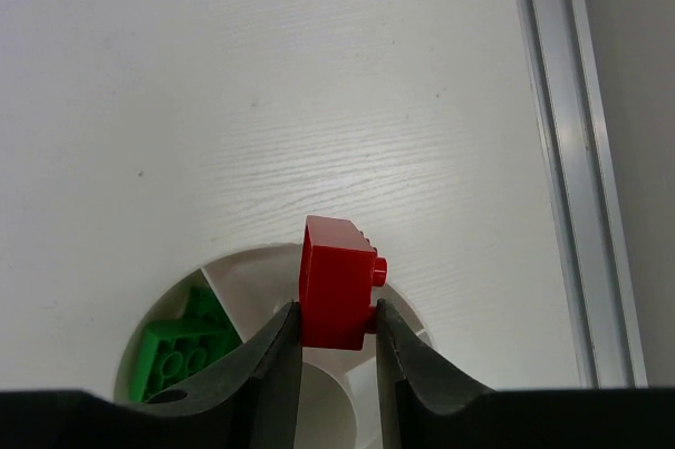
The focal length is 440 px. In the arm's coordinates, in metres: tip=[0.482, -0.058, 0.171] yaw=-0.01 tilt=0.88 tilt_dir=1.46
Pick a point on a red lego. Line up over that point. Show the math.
Red lego: pixel (333, 275)
Where the gripper would land: (340, 310)
Error right in the image ≈ -0.003 m
Error up in the image ≈ 0.012 m
Image right, in the arm's axes = (cos(yaw), sin(yaw)) = (cos(-0.01), sin(-0.01)) = (1.000, -0.010)
Image up, in the arm's axes = (-sin(yaw), cos(yaw)) = (0.010, 1.000)
Move = error right * image right + error up * image up = -0.003 * (1.000, -0.010) + 0.012 * (0.010, 1.000) = (-0.003, 0.012) m
Goal = tip + move = (0.482, -0.058) + (-0.003, 0.012) = (0.479, -0.046) m
Distance to move = sqrt((-0.003)^2 + 0.012^2) = 0.012 m
Lined up already (within 0.02 m)? 0.012 < 0.02, so yes
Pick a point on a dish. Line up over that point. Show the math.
Dish: pixel (237, 263)
Where the gripper would land: (340, 310)
Error right in the image ≈ -0.041 m
Error up in the image ≈ 0.016 m
Image right, in the arm's axes = (cos(yaw), sin(yaw)) = (cos(-0.01), sin(-0.01)) = (1.000, -0.010)
Image up, in the arm's axes = (-sin(yaw), cos(yaw)) = (0.010, 1.000)
Move = error right * image right + error up * image up = -0.041 * (1.000, -0.010) + 0.016 * (0.010, 1.000) = (-0.041, 0.016) m
Goal = tip + move = (0.482, -0.058) + (-0.041, 0.016) = (0.441, -0.042) m
Distance to move = sqrt((-0.041)^2 + 0.016^2) = 0.044 m
Lined up already (within 0.02 m)? 0.044 >= 0.02, so no
